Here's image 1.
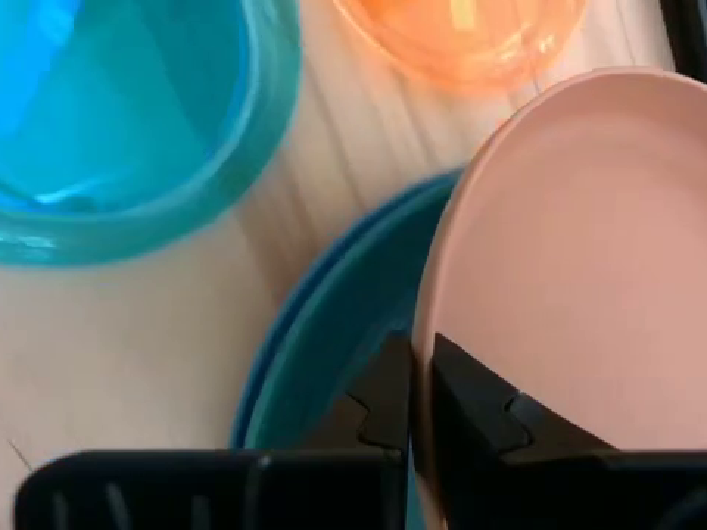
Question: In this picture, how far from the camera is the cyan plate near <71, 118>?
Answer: The estimated depth of the cyan plate near <71, 118> from the camera is 165 millimeters.

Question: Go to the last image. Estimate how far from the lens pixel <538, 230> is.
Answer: The distance between the lens and pixel <538, 230> is 144 millimeters.

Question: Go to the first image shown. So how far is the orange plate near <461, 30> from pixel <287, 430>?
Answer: Straight-line distance, the orange plate near <461, 30> to pixel <287, 430>: 194 millimeters.

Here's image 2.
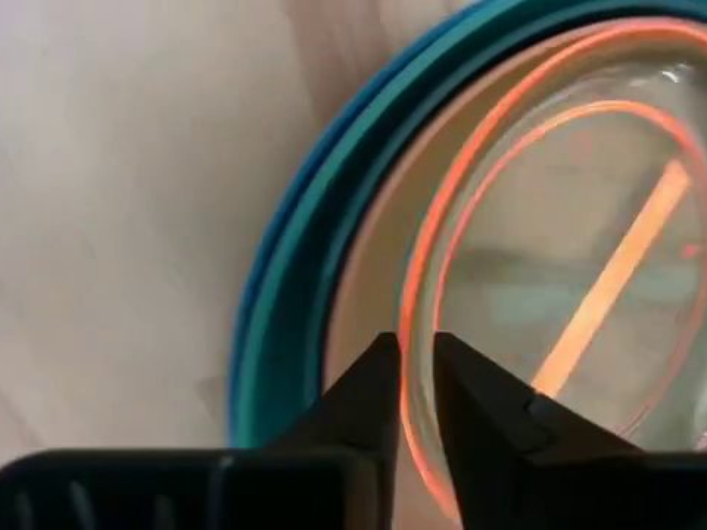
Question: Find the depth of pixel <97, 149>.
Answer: The range from the camera to pixel <97, 149> is 130 millimeters.

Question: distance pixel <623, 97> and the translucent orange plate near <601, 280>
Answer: The distance from pixel <623, 97> to the translucent orange plate near <601, 280> is 64 millimeters.

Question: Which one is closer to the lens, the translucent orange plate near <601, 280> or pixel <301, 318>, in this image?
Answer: The nearer to the camera, of the translucent orange plate near <601, 280> and pixel <301, 318>, is pixel <301, 318>.

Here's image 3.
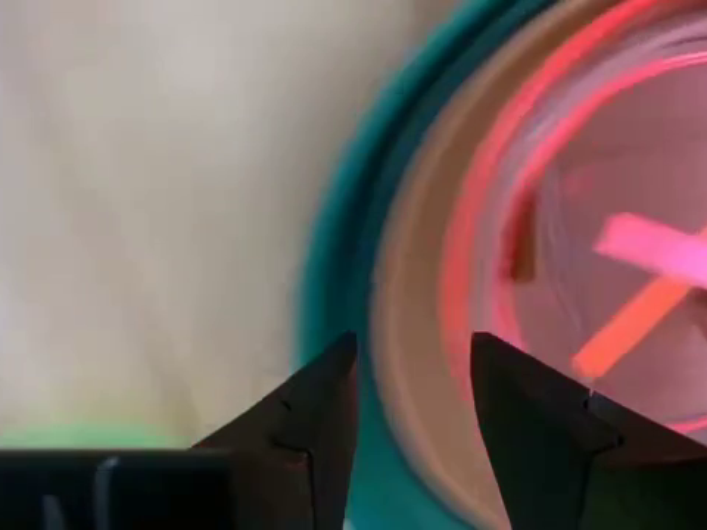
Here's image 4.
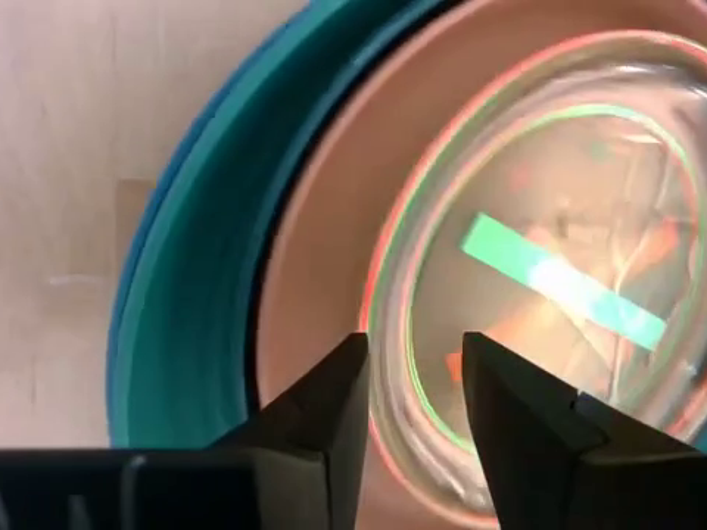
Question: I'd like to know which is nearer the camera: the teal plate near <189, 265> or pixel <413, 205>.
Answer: When the teal plate near <189, 265> and pixel <413, 205> are compared by distance to the camera, the closer is the teal plate near <189, 265>.

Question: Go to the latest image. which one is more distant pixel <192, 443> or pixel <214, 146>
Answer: Measured from the camera, the farther of pixel <192, 443> and pixel <214, 146> is pixel <192, 443>.

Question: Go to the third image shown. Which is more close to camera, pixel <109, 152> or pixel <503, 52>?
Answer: Depth-wise, of pixel <109, 152> and pixel <503, 52>, the nearer is pixel <503, 52>.

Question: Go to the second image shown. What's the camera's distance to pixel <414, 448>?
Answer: The camera's distance to pixel <414, 448> comes out to 143 millimeters.

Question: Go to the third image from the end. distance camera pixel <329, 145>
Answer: From the look of it, pixel <329, 145> is 128 millimeters from the camera.

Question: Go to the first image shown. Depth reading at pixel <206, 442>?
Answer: From where the picture was taken, pixel <206, 442> is about 185 millimeters away.

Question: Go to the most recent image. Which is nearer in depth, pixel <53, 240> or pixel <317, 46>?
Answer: Pixel <53, 240> and pixel <317, 46> differ in depth, and the closer of them is pixel <317, 46>.

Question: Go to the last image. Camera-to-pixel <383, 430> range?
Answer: From the lens, pixel <383, 430> is about 134 millimeters away.

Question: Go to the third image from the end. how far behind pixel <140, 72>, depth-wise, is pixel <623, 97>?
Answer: Measured from the camera, pixel <623, 97> sits behind pixel <140, 72> by 23 millimeters.

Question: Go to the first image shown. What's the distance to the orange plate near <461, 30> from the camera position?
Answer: The orange plate near <461, 30> lies at roughly 222 millimeters from the camera.

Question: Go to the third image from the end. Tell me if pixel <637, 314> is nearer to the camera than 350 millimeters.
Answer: yes

